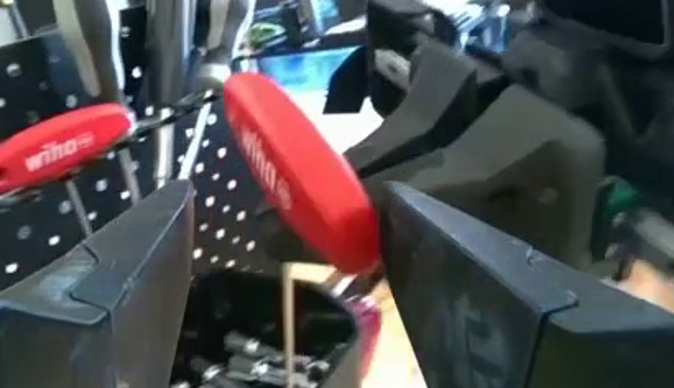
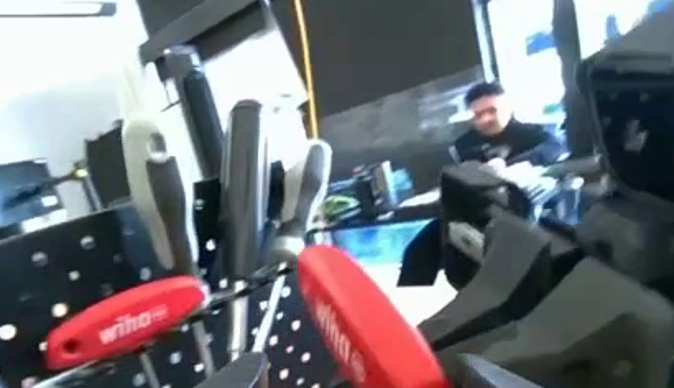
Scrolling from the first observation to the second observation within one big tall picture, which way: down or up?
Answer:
up
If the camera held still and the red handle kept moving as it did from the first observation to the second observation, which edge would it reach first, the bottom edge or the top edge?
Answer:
the bottom edge
